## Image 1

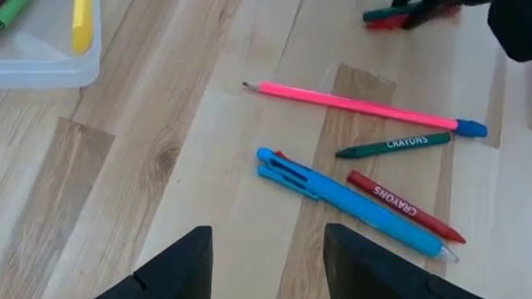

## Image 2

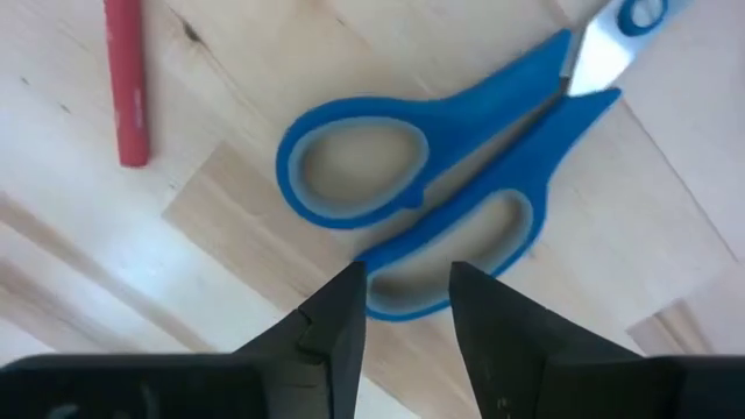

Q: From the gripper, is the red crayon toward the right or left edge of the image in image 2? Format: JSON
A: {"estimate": "left"}
